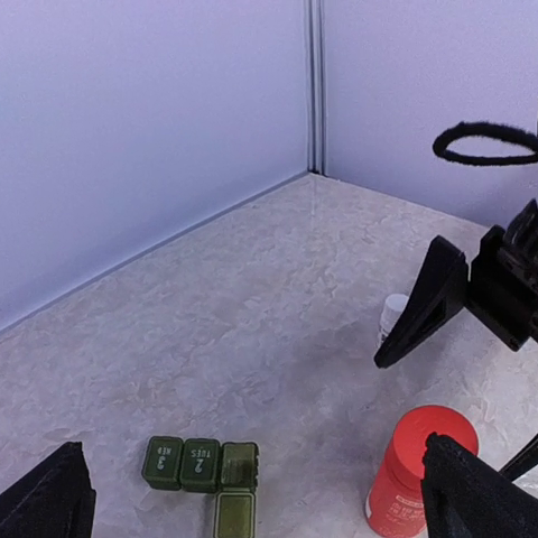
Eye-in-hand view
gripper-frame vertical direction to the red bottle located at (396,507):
down
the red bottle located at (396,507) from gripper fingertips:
16.5 centimetres
